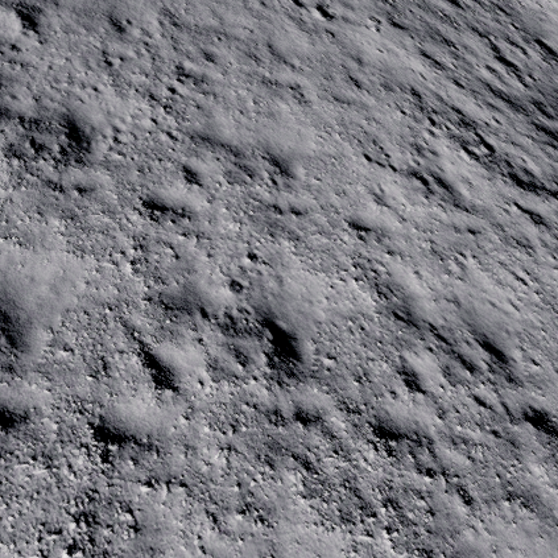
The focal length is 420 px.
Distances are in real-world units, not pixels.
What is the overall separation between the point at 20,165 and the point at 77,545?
6.45m

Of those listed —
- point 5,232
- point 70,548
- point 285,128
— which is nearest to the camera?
point 70,548

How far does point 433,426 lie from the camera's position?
6.95 meters

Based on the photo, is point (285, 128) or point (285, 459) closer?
point (285, 459)

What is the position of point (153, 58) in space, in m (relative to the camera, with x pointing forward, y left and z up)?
(10.34, 3.04, 5.43)

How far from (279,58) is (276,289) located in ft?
23.3

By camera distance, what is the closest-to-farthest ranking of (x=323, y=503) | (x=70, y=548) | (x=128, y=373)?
(x=70, y=548), (x=323, y=503), (x=128, y=373)

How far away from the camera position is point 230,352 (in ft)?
23.2

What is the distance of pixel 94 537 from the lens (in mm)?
5631

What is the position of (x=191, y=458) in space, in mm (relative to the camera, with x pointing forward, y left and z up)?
(6221, 1196, -2509)

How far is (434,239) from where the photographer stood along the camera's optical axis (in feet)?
29.6

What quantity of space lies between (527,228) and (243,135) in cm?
710

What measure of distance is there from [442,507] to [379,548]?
45.9 inches

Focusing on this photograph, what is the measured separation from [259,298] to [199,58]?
22.6ft

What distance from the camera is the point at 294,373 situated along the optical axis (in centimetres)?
705

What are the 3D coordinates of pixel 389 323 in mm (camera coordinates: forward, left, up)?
(7815, -2098, -824)

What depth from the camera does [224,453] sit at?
6314 mm

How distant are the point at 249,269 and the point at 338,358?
227 centimetres

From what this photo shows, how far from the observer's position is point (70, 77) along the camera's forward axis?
9.55 meters

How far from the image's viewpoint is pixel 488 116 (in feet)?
38.3

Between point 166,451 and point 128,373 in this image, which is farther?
point 128,373

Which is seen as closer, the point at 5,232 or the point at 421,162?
the point at 5,232

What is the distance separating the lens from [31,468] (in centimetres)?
589
